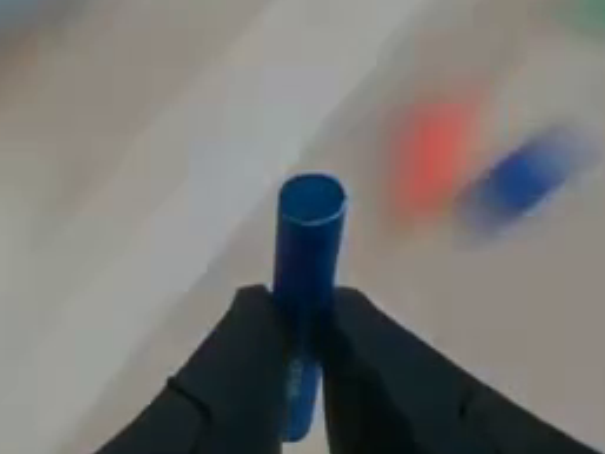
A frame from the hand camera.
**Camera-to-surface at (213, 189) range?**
The depth is 25.6 centimeters.

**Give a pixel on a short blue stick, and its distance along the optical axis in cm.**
(309, 227), 9.1 centimeters

